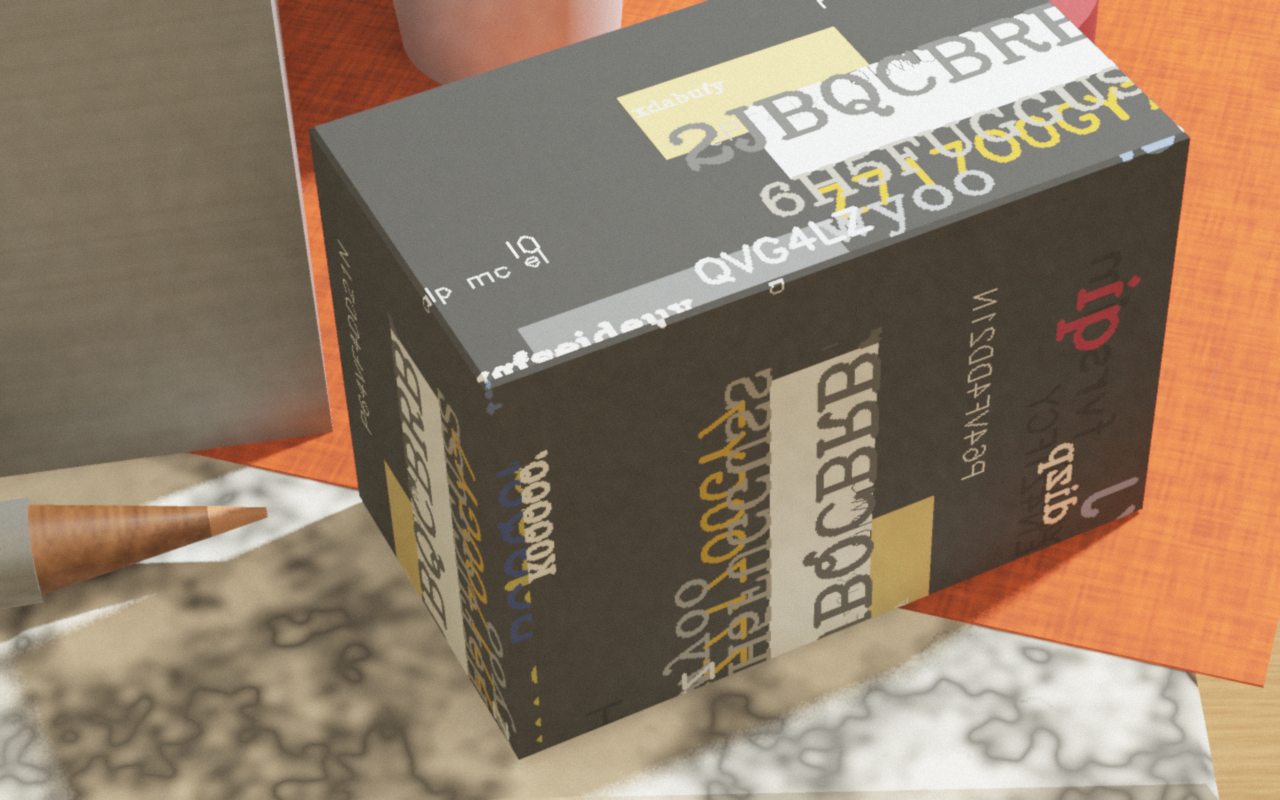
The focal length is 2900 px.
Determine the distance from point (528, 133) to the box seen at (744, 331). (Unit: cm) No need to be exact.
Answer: Point (528, 133) and the box seen at (744, 331) are 5 centimeters apart.
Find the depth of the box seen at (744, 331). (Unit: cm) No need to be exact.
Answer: Measured from the camera, the box seen at (744, 331) is 43 centimeters away.
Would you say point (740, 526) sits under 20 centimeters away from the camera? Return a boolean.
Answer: false
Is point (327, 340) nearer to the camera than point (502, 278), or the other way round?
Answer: Of the two, point (502, 278) and point (327, 340), the one nearest the camera is point (502, 278).
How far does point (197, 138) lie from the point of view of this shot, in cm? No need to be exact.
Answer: The camera depth at point (197, 138) is 48 centimeters.
